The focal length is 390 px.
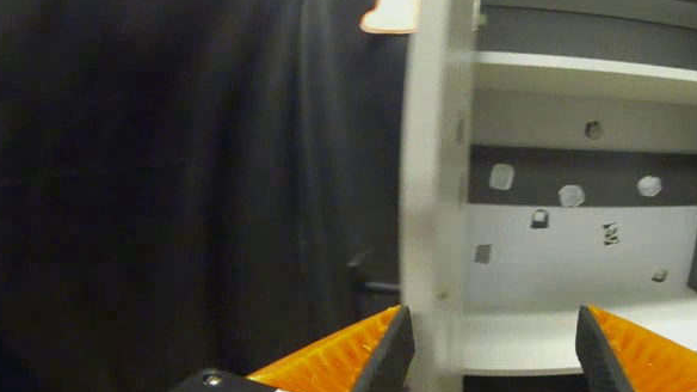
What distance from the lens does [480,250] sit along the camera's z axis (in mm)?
603

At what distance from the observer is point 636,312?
0.48 m

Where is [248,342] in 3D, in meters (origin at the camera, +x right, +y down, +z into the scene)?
(-0.256, 0.370, 0.799)

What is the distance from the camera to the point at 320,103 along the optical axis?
0.82m

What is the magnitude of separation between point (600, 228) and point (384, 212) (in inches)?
17.79

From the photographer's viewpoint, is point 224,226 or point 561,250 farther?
point 224,226

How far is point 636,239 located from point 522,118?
319 millimetres

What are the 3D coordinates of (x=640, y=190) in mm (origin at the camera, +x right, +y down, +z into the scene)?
(470, 4, 491)

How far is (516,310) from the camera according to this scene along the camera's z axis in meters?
0.58

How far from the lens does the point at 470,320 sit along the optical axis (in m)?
0.57

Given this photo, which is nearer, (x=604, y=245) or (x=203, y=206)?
(x=604, y=245)

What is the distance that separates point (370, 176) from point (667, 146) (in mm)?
596

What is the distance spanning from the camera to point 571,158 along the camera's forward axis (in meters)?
0.52

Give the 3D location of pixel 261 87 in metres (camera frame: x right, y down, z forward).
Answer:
(-0.209, -0.258, 0.820)

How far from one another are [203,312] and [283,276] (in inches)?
10.57

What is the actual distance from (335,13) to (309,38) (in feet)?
0.28

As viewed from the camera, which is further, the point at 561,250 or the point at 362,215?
the point at 362,215

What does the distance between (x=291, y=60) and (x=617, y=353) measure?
87.5 cm

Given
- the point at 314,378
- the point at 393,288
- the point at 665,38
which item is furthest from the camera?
the point at 393,288

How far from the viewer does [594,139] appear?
1.642 ft

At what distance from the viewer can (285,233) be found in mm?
893

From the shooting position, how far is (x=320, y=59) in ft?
2.64

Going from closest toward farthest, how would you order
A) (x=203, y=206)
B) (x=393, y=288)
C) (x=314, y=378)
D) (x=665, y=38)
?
(x=314, y=378) < (x=665, y=38) < (x=203, y=206) < (x=393, y=288)
